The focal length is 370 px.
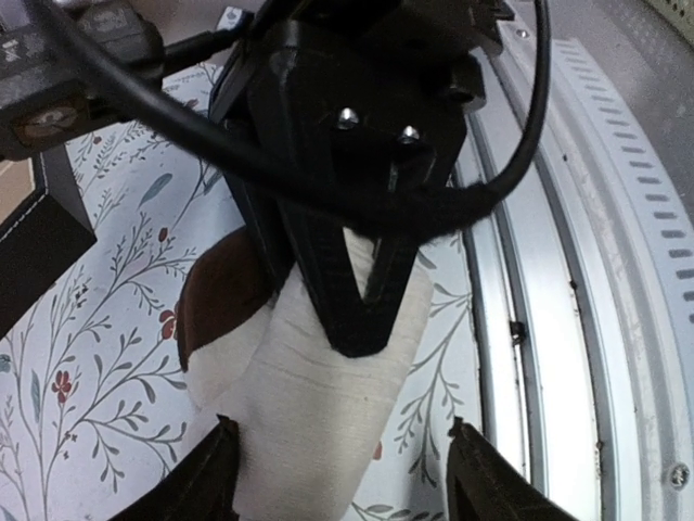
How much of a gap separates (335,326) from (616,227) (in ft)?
0.449

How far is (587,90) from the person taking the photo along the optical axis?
7.22 inches

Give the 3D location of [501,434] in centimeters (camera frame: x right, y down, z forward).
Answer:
(5.4, 6.1, 10.8)

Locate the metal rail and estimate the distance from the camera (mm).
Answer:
(564,271), 133 mm

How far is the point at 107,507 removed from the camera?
0.346 ft

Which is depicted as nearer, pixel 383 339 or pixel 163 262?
pixel 383 339

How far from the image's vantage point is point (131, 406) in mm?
127

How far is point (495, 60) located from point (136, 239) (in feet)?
0.787

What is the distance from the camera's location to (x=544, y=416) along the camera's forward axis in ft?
0.355

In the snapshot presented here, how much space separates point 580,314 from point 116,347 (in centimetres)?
19.6

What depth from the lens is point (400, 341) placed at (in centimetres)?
10.7

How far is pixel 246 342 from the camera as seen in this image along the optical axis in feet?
0.395

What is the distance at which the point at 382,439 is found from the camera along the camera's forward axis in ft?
0.372

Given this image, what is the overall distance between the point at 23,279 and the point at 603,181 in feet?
0.994

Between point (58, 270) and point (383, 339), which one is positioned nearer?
point (383, 339)

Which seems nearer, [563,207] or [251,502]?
[251,502]

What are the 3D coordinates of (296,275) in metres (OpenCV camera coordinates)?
(-0.014, 0.006, 0.107)

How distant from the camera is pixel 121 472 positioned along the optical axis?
0.371 feet
